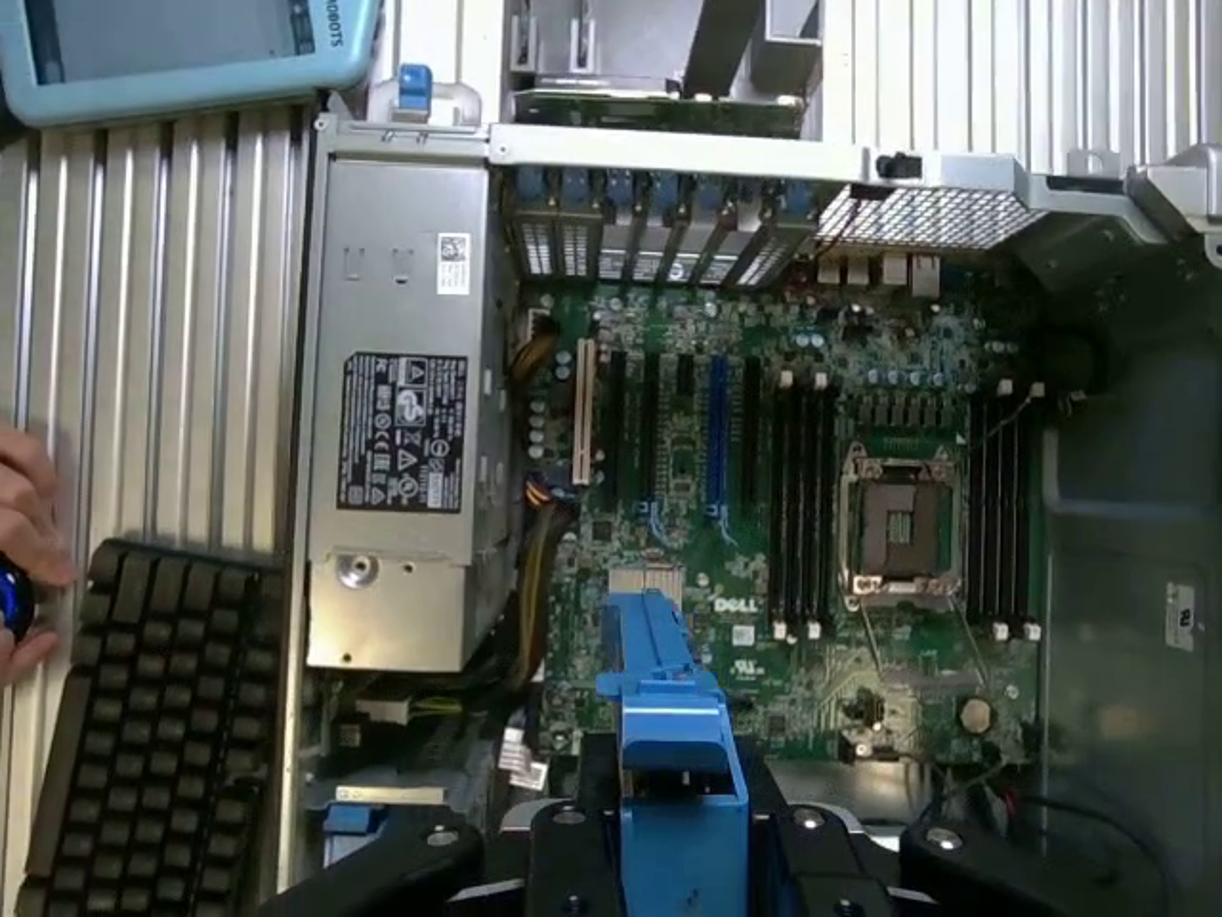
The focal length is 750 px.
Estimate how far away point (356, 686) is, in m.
0.348
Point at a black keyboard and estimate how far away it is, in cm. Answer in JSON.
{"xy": [155, 788], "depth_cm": 42.6}
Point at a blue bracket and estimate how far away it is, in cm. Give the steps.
Pixel: (680, 839)
Edges: (621, 762), (734, 748)
Size in pixels = √((734 − 621)² + (762 − 748)²) = 114 px
Physical size ≈ 1.7 cm
Depth = focal length × physical size ÷ size in pixels = 750 × 1.7 ÷ 114 = 11.2 cm
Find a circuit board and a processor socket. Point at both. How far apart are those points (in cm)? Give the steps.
Circuit board: at (804, 463), depth ≈ 46.1 cm
Processor socket: at (902, 505), depth ≈ 46.3 cm
Offset across the image ≈ 6.6 cm
Depth offset = 46.3 − 46.1 = 0.2 cm
Straight-line distance = √(offset across the image² + depth offset²) = √(6.6² + 0.2²) = 6.6 cm
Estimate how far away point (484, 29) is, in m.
0.480
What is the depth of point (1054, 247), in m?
0.387
